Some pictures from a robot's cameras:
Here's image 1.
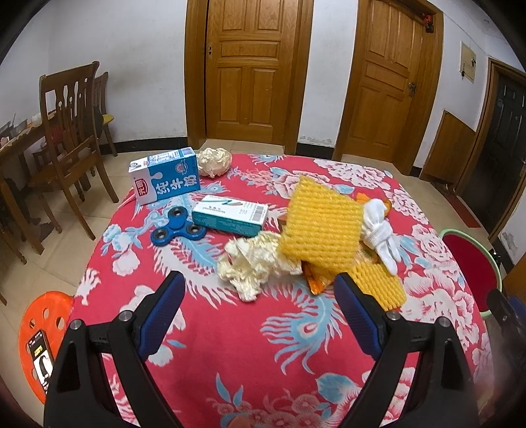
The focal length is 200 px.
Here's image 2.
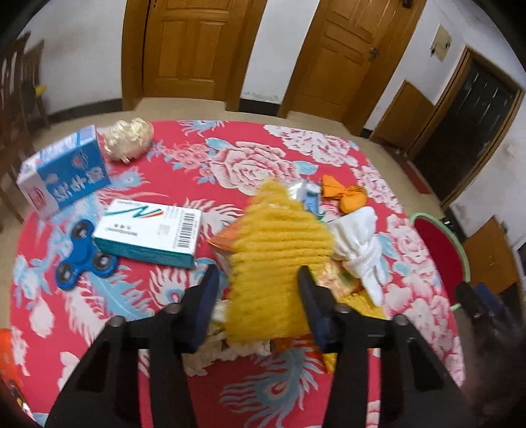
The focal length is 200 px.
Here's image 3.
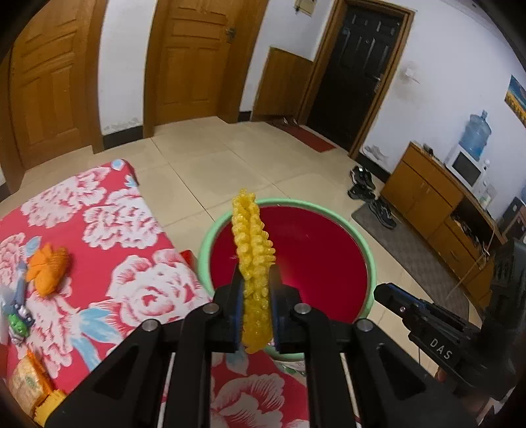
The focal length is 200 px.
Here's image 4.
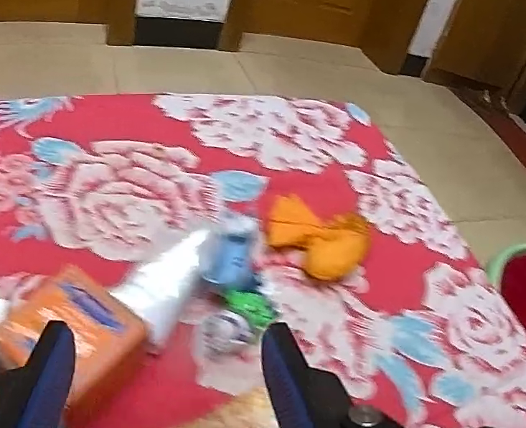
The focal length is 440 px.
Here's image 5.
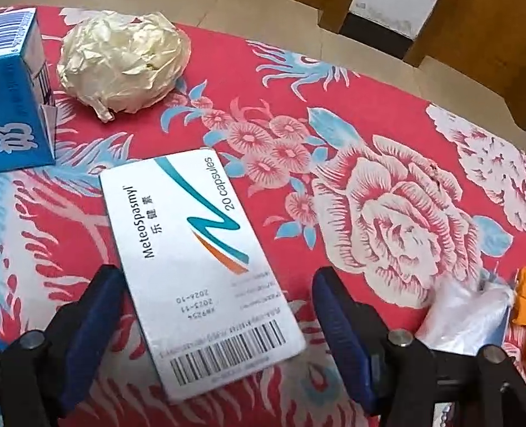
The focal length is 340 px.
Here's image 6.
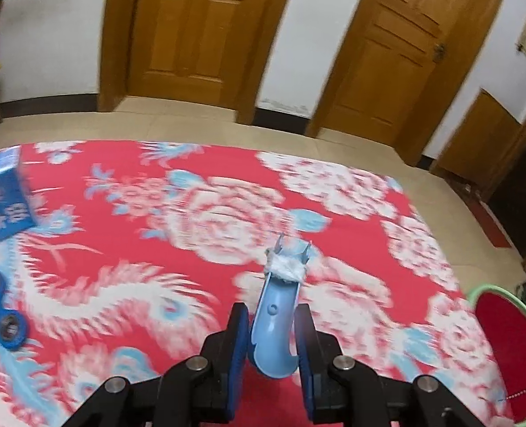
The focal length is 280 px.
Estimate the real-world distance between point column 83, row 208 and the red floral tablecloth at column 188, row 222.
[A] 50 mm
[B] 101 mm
[B] 101 mm
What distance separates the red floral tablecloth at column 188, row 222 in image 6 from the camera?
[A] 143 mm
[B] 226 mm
[B] 226 mm
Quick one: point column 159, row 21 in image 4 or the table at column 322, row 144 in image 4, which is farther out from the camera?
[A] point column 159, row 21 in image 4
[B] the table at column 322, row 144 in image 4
[A] point column 159, row 21 in image 4
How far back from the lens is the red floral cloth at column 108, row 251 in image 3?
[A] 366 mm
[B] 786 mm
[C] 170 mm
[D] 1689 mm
[C] 170 mm
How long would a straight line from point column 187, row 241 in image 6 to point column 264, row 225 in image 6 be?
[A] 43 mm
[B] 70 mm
[B] 70 mm
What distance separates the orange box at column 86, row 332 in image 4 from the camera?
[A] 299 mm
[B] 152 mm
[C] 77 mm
[B] 152 mm
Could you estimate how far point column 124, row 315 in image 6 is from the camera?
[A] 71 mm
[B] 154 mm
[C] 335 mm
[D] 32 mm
[B] 154 mm
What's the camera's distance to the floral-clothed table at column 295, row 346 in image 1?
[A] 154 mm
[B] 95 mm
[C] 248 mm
[A] 154 mm
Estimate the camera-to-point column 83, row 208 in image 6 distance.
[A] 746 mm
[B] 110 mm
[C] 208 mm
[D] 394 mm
[C] 208 mm
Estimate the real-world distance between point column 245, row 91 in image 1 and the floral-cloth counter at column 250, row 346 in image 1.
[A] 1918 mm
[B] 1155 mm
[A] 1918 mm
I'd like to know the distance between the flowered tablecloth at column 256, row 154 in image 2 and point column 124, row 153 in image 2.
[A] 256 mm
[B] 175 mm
[B] 175 mm
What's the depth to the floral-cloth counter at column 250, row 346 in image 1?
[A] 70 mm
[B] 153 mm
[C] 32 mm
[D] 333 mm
[B] 153 mm
